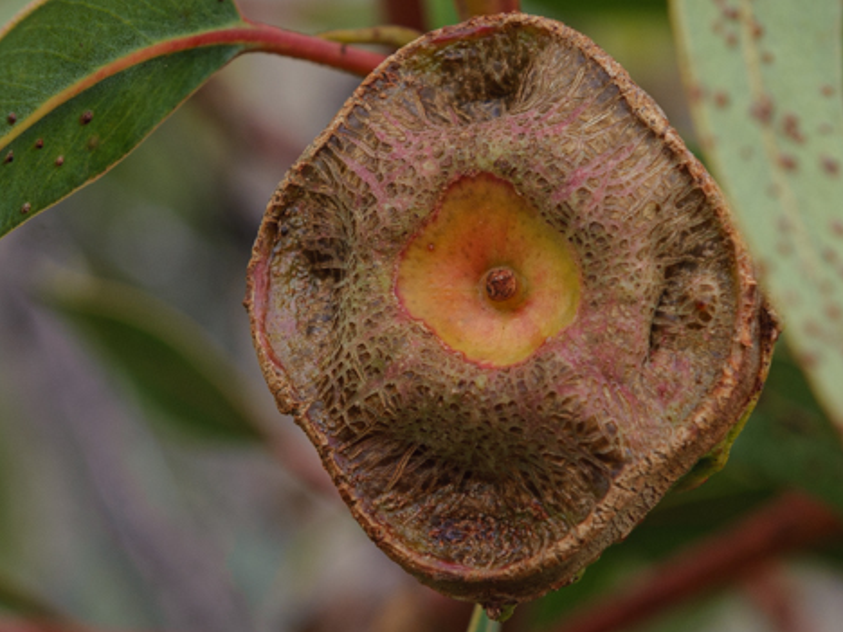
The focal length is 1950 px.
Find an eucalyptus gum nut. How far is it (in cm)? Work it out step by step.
Location: (503, 308)
Endpoints: (478, 18), (528, 598)
Size in the image = sqrt((528 - 478)^2 + (598 - 18)^2) = 582 px
True size ≈ 4.6 cm
Distance = focal length * true size / size in the image = 1950 * 4.6 / 582 = 15.4 cm
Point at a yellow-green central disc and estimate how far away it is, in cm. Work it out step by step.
Location: (489, 274)
Endpoints: (440, 195), (539, 348)
Size in the image = sqrt((539 - 440)^2 + (348 - 195)^2) = 182 px
True size ≈ 1.5 cm
Distance = focal length * true size / size in the image = 1950 * 1.5 / 182 = 16.1 cm
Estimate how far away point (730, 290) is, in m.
0.148
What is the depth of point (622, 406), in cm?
15.0
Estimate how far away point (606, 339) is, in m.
0.153
